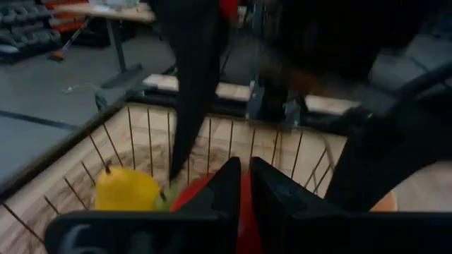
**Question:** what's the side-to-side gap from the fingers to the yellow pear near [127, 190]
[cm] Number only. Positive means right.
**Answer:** -12.4

